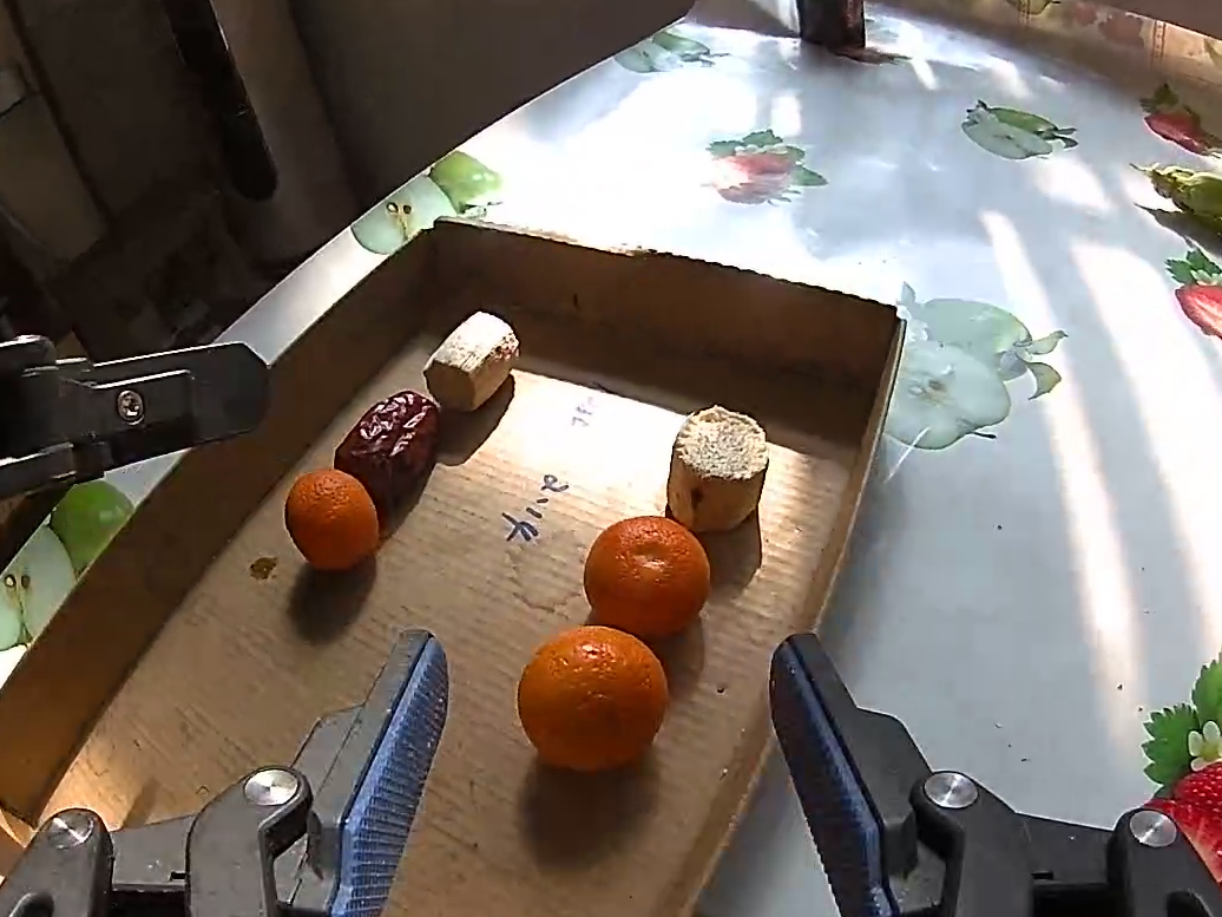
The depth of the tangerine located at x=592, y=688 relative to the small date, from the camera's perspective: closer.
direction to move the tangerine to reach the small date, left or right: left
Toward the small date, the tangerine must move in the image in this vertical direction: up.
